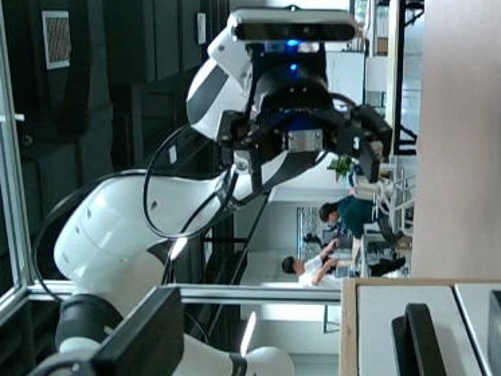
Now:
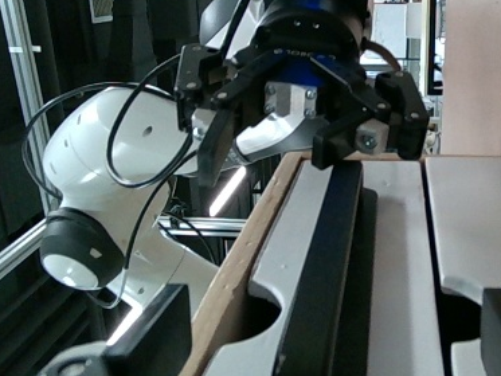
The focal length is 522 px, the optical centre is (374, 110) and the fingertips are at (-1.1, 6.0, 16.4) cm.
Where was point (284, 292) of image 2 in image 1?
out of view
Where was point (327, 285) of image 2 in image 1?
out of view
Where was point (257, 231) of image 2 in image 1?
[352, 365]
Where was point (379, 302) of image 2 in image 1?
out of view
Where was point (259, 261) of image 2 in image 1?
out of view
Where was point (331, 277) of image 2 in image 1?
out of view
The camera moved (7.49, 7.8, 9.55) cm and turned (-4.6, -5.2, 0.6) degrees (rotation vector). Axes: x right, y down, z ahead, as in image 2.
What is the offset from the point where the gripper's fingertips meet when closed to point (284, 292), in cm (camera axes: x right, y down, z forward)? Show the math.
In image 1: out of view, so can't triangulate
Depth by eye ≈ 20.8 cm
Right of the camera = (x - centre x) * depth / focal length = (284 - 374) * 20.8 / 522 = -3.6 cm
Down from the camera = (y - centre y) * depth / focal length = (292 - 110) * 20.8 / 522 = 7.3 cm
Offset = (right, down, depth) - fingertips = (-3.6, 7.3, 20.8) - (-1.1, 6.0, 16.4) = (-2.5, 1.3, 4.4) cm
Between the fingers? no
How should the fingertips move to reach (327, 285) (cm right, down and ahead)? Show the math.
In image 1: out of view, so can't triangulate
Depth by eye ≈ 17.8 cm
Right of the camera = (x - centre x) * depth / focal length = (327 - 374) * 17.8 / 522 = -1.6 cm
Down from the camera = (y - centre y) * depth / focal length = (285 - 110) * 17.8 / 522 = 6.0 cm
Offset = (right, down, depth) - fingertips = (-1.6, 6.0, 17.8) - (-1.1, 6.0, 16.4) = (-0.5, 0.0, 1.4) cm
Between the fingers? maybe
